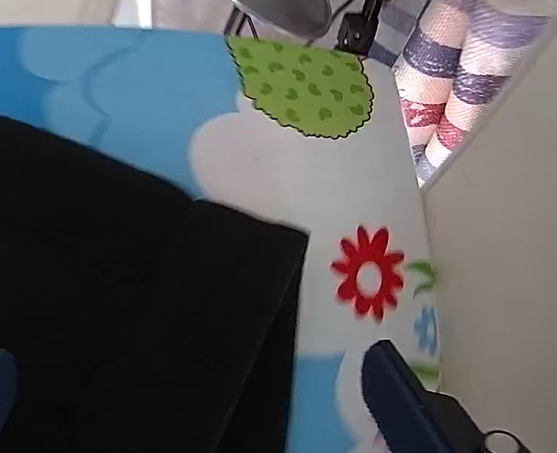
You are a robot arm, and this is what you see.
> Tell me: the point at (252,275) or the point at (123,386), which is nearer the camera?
the point at (123,386)
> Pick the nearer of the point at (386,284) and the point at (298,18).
the point at (386,284)
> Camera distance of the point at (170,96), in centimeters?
22.2cm
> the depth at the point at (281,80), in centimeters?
24.3cm
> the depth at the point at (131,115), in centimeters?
21.2cm
